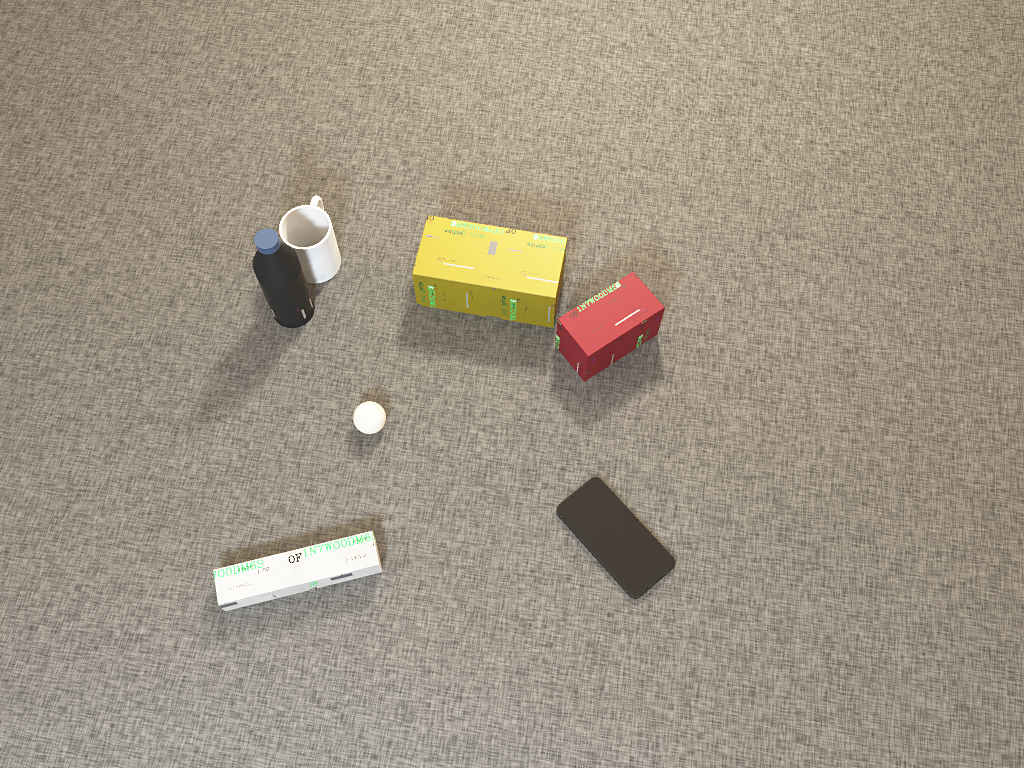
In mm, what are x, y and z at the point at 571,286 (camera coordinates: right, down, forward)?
(85, -139, 1501)

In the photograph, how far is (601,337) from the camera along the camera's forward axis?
4.524 feet

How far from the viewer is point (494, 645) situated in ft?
4.239

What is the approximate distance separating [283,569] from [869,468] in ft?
2.508

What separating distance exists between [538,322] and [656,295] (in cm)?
17.5

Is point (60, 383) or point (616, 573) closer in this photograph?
point (616, 573)

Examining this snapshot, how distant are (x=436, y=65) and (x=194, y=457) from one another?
0.724 metres

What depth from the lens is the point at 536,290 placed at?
4.591 ft

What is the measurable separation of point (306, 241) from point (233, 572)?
49.4 centimetres

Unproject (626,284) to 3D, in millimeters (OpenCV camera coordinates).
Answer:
(153, -133, 1412)

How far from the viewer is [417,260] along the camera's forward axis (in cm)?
141.8

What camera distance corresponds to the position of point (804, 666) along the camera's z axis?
128.3 cm

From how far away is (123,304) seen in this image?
1487mm

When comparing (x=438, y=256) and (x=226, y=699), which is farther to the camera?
(x=438, y=256)

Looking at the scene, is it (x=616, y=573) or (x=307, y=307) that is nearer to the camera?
(x=616, y=573)

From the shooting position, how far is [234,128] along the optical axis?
161.4 centimetres

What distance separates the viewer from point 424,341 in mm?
1464

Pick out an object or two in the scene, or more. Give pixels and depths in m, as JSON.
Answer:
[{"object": "mug", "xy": [308, 233], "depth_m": 1.505}]
